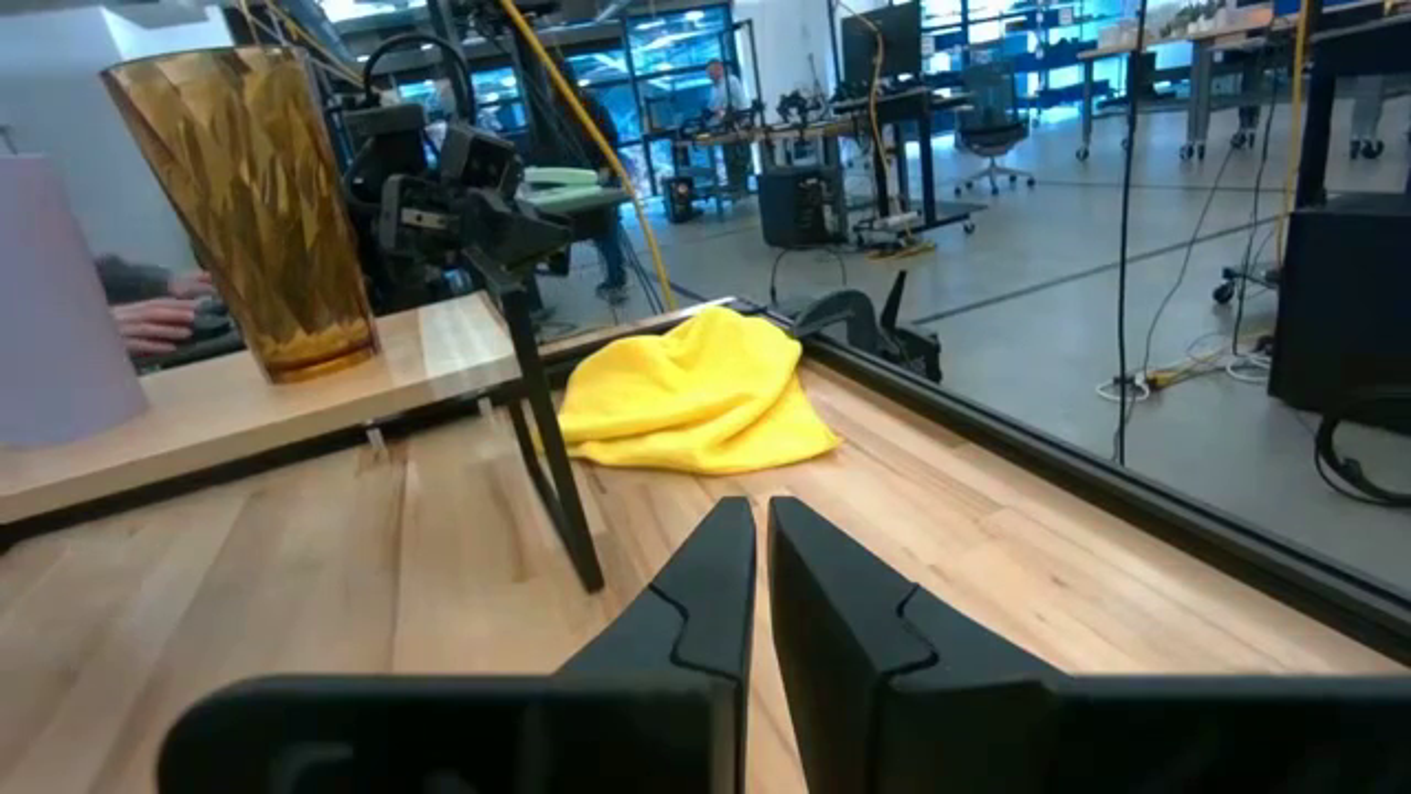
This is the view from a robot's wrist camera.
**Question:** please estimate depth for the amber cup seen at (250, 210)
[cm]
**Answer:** ~34.3 cm

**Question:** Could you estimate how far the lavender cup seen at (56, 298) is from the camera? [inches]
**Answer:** ~13.1 in

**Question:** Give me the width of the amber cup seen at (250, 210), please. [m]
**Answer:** ~0.076 m

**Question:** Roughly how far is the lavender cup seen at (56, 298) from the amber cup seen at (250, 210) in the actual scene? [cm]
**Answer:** ~9.5 cm

